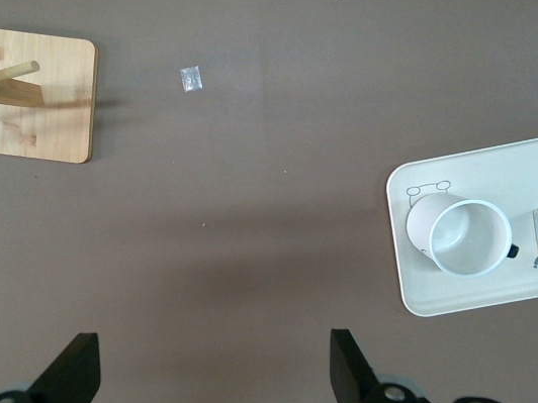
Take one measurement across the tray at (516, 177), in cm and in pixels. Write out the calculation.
Real span ~ 22.3 cm
Edge pixels: (470, 151), (497, 305)
Apparent span = sqrt((497 - 470)**2 + (305 - 151)**2) = 156 px
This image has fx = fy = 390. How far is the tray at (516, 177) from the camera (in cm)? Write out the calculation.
Distance = focal length * real span / apparent span = 390 * 22.3 / 156 = 55.8 cm
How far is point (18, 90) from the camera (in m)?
0.46
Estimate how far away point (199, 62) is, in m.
0.51
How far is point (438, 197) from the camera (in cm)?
50.6
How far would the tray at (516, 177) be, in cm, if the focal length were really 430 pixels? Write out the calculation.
Distance = focal length * real span / apparent span = 430 * 22.3 / 156 = 61.5 cm
